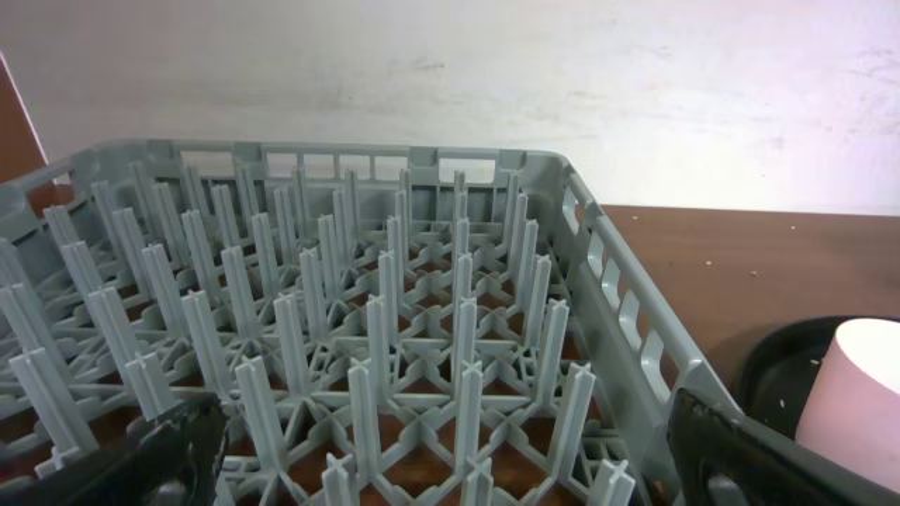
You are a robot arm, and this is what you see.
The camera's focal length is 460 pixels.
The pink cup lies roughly 27 centimeters from the fingertips.
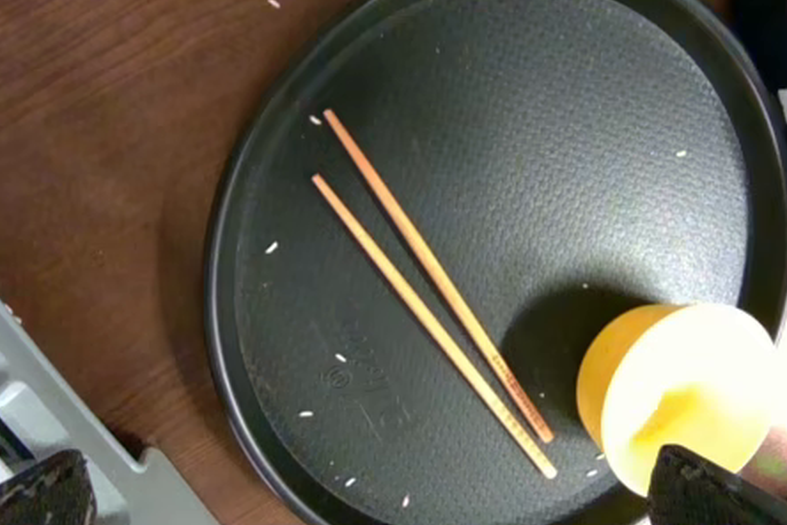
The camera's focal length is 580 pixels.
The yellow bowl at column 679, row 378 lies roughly 35 centimeters from the fingertips.
